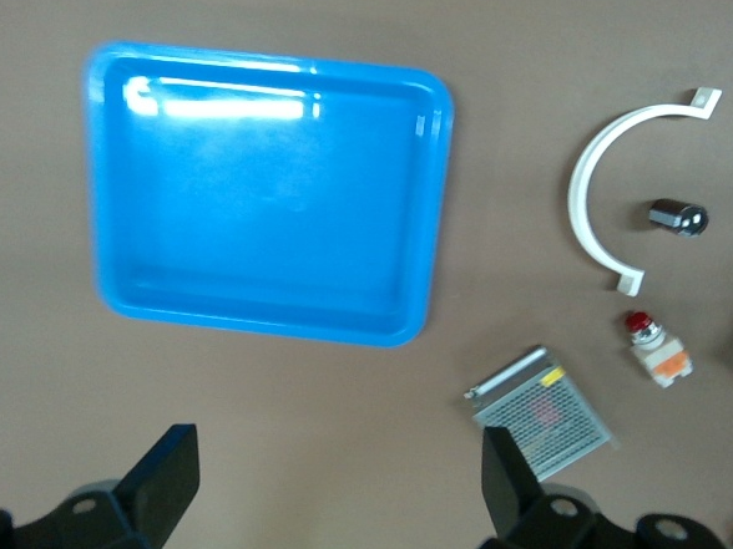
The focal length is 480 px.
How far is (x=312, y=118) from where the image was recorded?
0.463 meters

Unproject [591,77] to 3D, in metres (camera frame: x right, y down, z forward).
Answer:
(0.208, -0.182, 0.440)

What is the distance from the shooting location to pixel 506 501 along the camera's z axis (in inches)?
4.83

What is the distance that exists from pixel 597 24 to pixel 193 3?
368 millimetres

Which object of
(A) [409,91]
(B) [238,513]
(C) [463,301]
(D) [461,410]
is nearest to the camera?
(A) [409,91]

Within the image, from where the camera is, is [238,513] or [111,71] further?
[238,513]

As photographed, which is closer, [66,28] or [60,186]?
[66,28]

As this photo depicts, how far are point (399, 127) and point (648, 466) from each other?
475 millimetres

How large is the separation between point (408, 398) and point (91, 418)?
0.375m

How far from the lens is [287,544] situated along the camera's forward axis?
2.000ft

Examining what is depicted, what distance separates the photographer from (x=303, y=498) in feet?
1.930

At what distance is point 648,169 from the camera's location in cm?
45.9

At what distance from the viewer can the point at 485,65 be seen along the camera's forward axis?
442 mm

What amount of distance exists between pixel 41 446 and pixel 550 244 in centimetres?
63.6

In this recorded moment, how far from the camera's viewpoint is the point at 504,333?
1.687ft

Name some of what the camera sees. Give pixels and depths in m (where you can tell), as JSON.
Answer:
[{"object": "blue tray", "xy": [428, 214], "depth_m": 0.457}, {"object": "mesh-topped box", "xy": [544, 412]}, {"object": "capacitor", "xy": [678, 214], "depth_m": 0.425}]

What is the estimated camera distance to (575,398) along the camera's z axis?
487 millimetres

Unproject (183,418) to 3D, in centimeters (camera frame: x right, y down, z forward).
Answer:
(-21.3, 16.9, 56.6)
